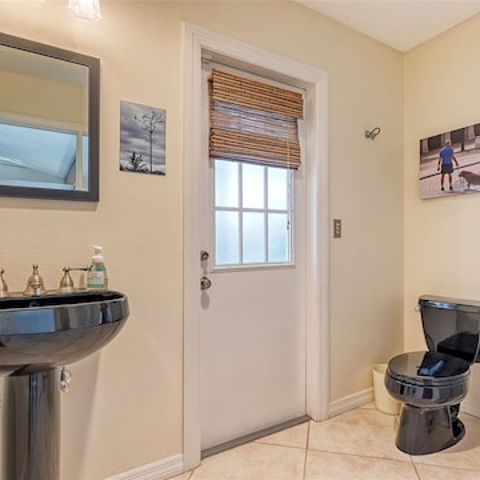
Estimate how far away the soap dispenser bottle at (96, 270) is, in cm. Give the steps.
Opposite edges: (97, 245), (97, 289)
True size ≈ 16.5 cm
Size in the image = 289 − 245 = 44 px
Focal length ≈ 370 px
Depth = focal length × true size ÷ size in the image = 370 × 16.5 ÷ 44 = 138.8 cm
